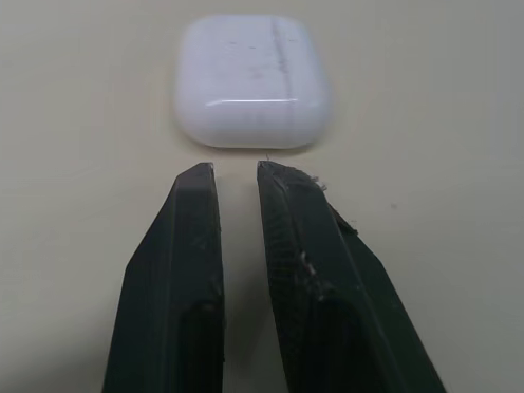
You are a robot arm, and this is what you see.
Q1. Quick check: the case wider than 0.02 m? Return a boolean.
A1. true

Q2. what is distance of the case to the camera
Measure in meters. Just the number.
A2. 0.108

